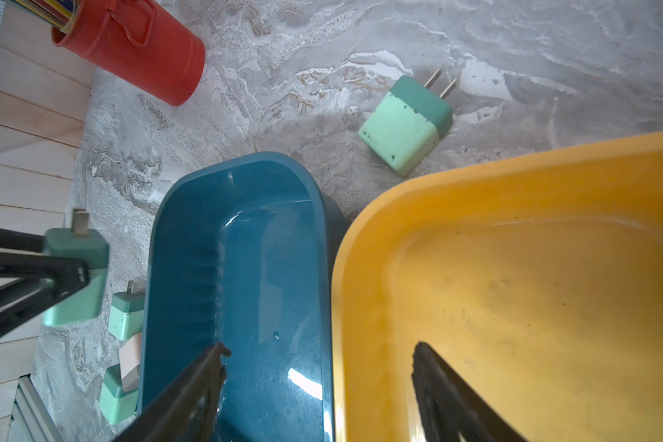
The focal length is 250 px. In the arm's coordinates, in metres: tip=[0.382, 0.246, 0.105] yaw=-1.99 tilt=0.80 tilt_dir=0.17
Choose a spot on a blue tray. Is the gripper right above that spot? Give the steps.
Blue tray: at (248, 231)
Going straight down, the gripper lands at: (362, 335)
Error right in the image: about -0.134 m
Error up in the image: about 0.064 m
Image right, in the arm's axes = (cos(yaw), sin(yaw)) = (cos(-1.99), sin(-1.99)) = (-0.407, -0.913)
Image up, in the arm's axes = (-sin(yaw), cos(yaw)) = (0.913, -0.407)
Move = error right * image right + error up * image up = -0.134 * (-0.407, -0.913) + 0.064 * (0.913, -0.407) = (0.113, 0.096) m
Goal = tip + move = (0.382, 0.246) + (0.113, 0.096) = (0.495, 0.342) m
Distance to move = sqrt(0.113^2 + 0.096^2) = 0.148 m
Lined up (within 0.02 m)? 0.148 >= 0.02, so no
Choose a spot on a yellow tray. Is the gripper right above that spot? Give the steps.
Yellow tray: at (518, 261)
Going straight down, the gripper lands at: (362, 335)
Error right in the image: about 0.076 m
Error up in the image: about 0.036 m
Image right, in the arm's axes = (cos(yaw), sin(yaw)) = (cos(-1.99), sin(-1.99)) = (-0.407, -0.913)
Image up, in the arm's axes = (-sin(yaw), cos(yaw)) = (0.913, -0.407)
Move = error right * image right + error up * image up = 0.076 * (-0.407, -0.913) + 0.036 * (0.913, -0.407) = (0.002, -0.084) m
Goal = tip + move = (0.382, 0.246) + (0.002, -0.084) = (0.384, 0.162) m
Distance to move = sqrt(0.002^2 + (-0.084)^2) = 0.084 m
Lined up (within 0.02 m)? 0.084 >= 0.02, so no
